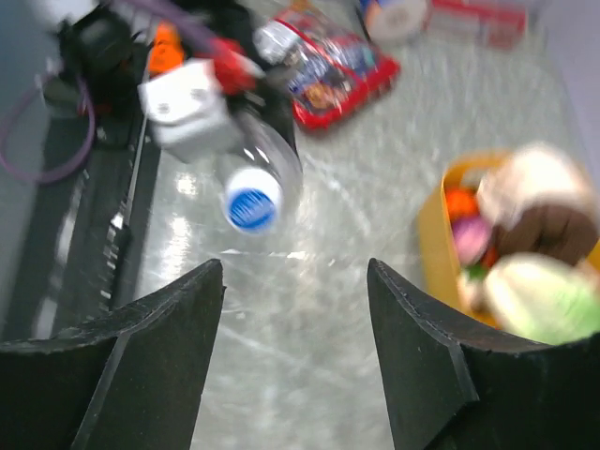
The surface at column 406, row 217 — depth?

Around 56.1 centimeters.

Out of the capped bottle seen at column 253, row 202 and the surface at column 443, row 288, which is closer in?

The capped bottle seen at column 253, row 202.

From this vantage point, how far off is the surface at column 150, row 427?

Around 8.3 centimeters.

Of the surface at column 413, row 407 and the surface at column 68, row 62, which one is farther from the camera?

The surface at column 68, row 62.

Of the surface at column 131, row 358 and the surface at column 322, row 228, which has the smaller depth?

The surface at column 131, row 358.

